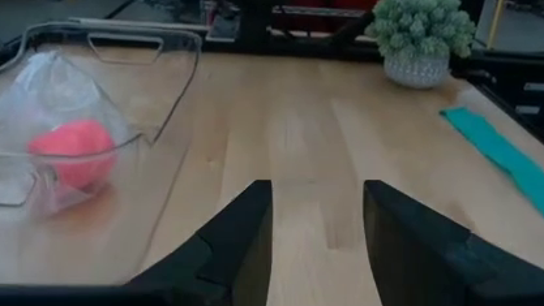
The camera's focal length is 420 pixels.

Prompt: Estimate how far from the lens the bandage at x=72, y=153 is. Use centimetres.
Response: 33.7

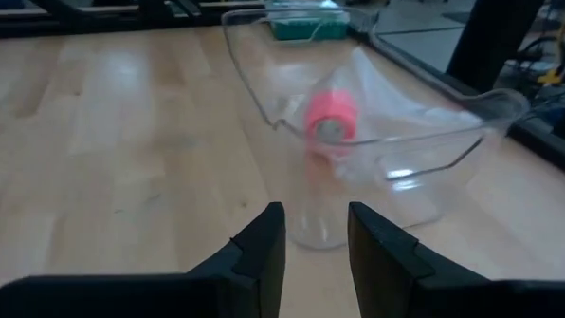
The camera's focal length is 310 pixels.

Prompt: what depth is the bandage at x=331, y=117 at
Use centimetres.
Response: 29.1

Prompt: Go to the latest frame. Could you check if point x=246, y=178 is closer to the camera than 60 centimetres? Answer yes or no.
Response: yes

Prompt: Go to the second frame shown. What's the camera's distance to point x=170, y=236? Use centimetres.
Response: 23.4

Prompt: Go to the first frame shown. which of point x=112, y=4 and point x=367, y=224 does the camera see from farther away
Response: point x=112, y=4

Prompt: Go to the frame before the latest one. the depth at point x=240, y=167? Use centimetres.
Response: 41.3

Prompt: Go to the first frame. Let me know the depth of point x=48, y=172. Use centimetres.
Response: 32.6

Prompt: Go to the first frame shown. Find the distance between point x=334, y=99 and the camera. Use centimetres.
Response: 57.6

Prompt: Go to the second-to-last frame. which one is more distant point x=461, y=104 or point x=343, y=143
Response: point x=461, y=104

